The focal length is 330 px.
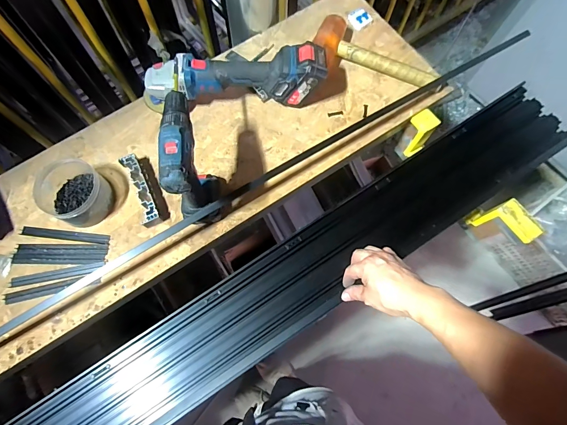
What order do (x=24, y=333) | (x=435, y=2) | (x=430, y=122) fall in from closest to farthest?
(x=24, y=333)
(x=430, y=122)
(x=435, y=2)

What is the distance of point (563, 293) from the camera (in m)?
1.31

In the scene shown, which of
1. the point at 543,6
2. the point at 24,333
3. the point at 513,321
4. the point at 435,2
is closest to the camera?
the point at 24,333

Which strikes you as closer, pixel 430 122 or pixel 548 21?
pixel 430 122

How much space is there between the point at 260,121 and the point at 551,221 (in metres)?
1.46

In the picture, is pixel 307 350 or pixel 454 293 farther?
pixel 454 293

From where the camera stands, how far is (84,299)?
1.920 feet

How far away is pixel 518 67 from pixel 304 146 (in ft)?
3.81

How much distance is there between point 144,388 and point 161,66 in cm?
60.5

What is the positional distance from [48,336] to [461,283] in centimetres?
164.0

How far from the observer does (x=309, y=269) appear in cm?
60.9

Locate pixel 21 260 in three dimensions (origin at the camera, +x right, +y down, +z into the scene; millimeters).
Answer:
(-508, 92, 603)

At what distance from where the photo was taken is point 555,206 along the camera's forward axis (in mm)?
1527

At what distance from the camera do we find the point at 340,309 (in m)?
1.47

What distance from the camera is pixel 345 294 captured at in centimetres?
56.3

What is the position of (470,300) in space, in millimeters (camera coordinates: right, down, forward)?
(872, 417, 1596)

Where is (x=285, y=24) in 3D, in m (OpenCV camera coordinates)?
(0.003, -0.447, 0.809)

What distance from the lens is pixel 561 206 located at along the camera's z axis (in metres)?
1.52

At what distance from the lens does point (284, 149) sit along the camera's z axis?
0.70 metres

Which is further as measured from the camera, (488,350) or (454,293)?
(454,293)

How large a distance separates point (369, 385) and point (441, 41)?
1913mm

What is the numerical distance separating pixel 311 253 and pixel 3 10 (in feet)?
2.73

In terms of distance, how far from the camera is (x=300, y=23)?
2.660 feet
